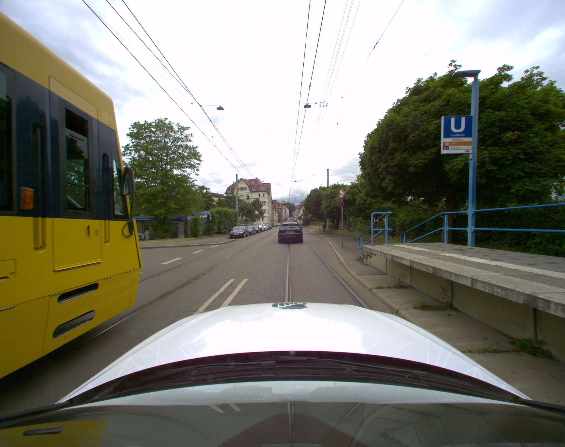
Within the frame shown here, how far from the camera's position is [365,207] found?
669 inches

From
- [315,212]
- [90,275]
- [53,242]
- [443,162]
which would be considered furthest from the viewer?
[315,212]

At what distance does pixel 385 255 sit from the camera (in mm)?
4574

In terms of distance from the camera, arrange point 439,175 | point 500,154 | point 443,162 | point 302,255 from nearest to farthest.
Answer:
point 500,154 < point 443,162 < point 439,175 < point 302,255

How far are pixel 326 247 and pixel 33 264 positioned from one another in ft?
42.5

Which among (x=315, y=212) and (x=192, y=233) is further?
(x=315, y=212)

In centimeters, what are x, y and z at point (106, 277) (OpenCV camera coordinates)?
(-224, 68, 264)

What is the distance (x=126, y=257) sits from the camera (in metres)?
3.02

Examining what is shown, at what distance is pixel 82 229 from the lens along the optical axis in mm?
2338

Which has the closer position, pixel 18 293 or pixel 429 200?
pixel 18 293

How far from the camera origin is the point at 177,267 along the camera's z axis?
8.08 meters

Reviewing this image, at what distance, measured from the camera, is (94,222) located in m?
2.50

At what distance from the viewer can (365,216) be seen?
1721cm

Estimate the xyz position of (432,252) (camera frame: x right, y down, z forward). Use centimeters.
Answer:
(302, 62, 436)

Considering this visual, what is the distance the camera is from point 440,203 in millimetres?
12094

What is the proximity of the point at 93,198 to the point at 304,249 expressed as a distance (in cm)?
1125

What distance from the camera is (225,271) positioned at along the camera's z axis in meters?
7.17

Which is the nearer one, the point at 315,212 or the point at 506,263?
the point at 506,263

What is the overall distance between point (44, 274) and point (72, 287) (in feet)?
1.02

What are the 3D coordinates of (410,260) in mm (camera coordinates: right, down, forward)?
(2116, 652, 3607)

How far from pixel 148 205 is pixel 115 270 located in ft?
39.6

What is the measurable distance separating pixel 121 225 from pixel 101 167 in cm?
78

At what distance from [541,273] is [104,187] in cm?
534
